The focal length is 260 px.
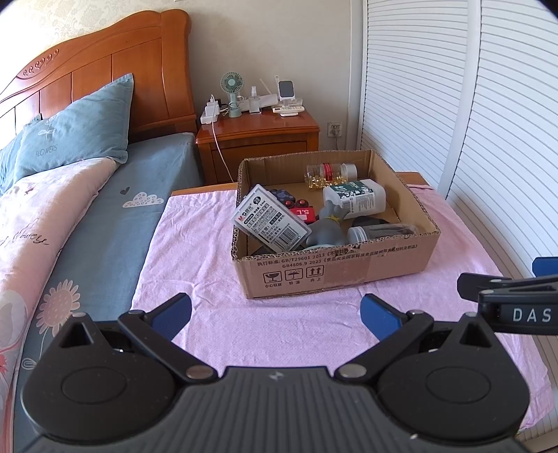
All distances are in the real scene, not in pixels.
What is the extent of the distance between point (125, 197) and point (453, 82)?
102.9 centimetres

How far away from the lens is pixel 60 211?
1.691ft

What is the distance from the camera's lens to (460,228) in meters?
0.38

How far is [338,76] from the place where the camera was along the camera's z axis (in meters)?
1.14

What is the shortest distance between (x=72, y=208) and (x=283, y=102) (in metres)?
0.93

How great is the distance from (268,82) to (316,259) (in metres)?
1.16

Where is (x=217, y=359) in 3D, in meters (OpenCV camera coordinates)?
(-0.066, 0.140, 0.262)

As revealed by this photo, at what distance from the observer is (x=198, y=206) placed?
476 mm

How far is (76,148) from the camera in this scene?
0.74m

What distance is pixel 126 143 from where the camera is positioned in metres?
0.86

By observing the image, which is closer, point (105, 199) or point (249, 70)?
point (105, 199)

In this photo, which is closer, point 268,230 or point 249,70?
point 268,230

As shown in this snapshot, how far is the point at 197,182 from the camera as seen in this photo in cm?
97.0

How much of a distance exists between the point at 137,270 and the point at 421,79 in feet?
3.31

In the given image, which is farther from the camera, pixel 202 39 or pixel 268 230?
pixel 202 39

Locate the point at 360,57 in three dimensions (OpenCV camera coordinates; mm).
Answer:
(429, -899, 1047)

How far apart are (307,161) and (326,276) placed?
0.805 ft

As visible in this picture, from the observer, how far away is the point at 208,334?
28.7 centimetres

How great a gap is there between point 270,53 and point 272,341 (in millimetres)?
1248

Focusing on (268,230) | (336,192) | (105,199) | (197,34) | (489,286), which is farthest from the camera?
(197,34)

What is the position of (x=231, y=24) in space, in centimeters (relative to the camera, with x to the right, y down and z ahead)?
(-20.8, -98.0, 90.9)

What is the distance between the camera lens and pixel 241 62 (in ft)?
3.43

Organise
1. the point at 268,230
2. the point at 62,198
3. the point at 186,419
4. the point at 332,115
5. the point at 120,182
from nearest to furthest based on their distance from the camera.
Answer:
the point at 186,419
the point at 268,230
the point at 62,198
the point at 120,182
the point at 332,115
